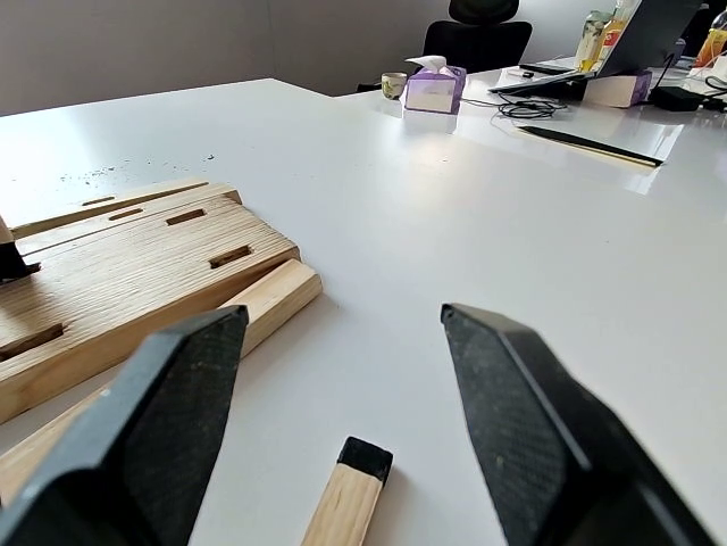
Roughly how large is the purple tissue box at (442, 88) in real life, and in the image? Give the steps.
Real size ~ 10.9 cm
Edge pixels: (407, 86), (462, 90)
Size in the image = sqrt((462 - 407)**2 + (90 - 86)**2) = 55 px
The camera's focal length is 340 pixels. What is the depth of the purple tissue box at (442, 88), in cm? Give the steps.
Distance = focal length * real size / size in the image = 340 * 10.9 / 55 = 67.4 cm
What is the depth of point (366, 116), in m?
0.67
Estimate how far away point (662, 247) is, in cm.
32.5
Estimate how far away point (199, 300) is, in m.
0.23
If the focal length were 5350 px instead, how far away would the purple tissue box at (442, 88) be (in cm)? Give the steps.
Distance = focal length * real size / size in the image = 5350 * 10.9 / 55 = 1060.3 cm
